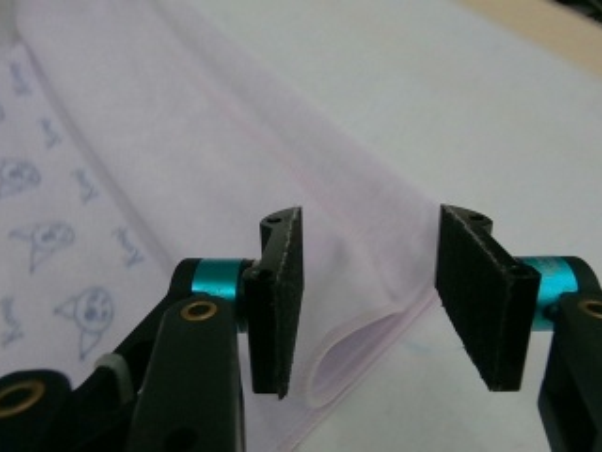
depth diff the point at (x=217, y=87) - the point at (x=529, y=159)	53 millimeters
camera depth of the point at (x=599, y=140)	211 millimeters
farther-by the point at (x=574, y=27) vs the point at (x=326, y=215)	66 millimeters
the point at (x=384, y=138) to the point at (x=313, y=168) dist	44 millimeters
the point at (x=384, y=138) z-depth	227 millimeters
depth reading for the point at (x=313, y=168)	222 millimeters
